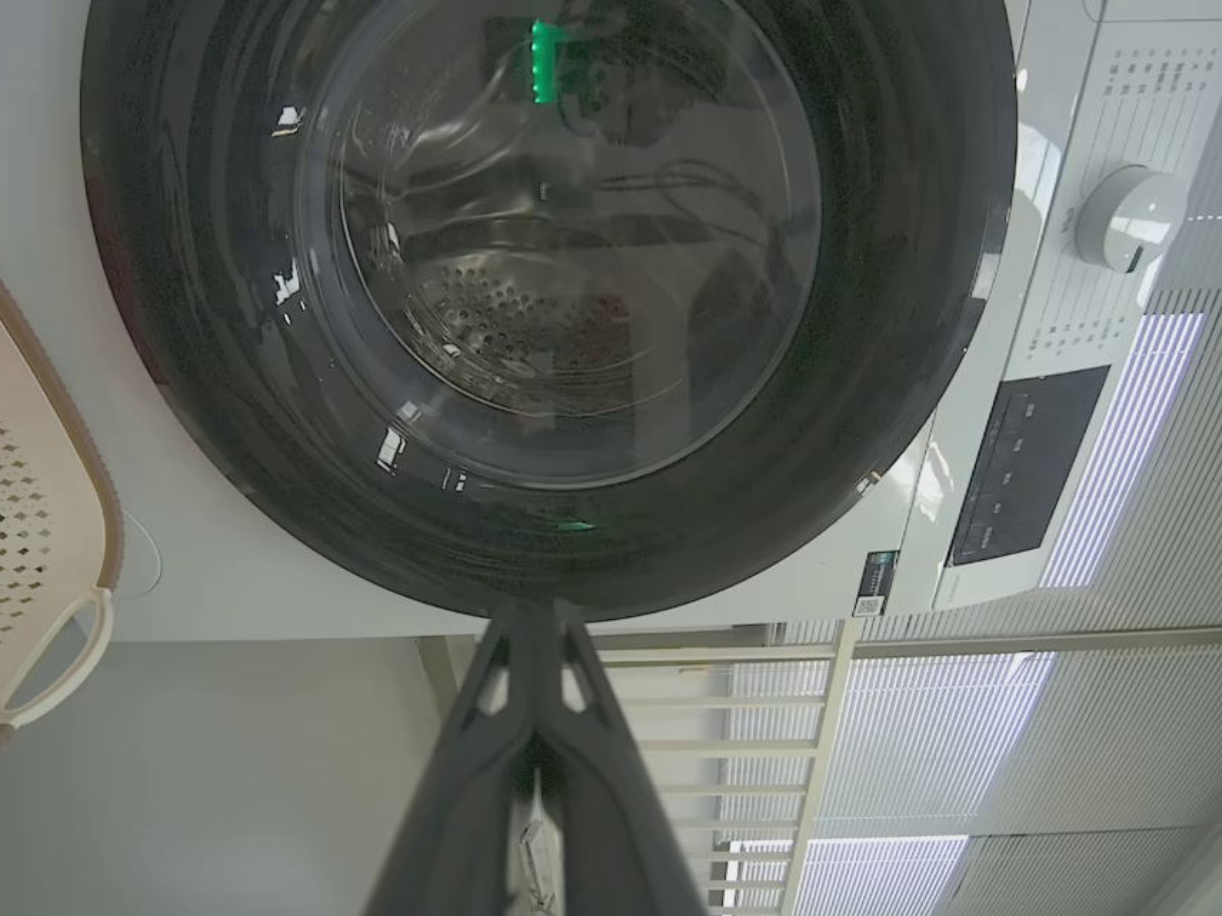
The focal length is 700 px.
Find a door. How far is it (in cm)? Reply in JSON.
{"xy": [213, 429], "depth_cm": 42.2}
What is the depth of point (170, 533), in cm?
52.7
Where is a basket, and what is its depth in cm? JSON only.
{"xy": [55, 470], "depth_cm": 46.1}
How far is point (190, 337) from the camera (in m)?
0.40
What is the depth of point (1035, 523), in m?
0.50
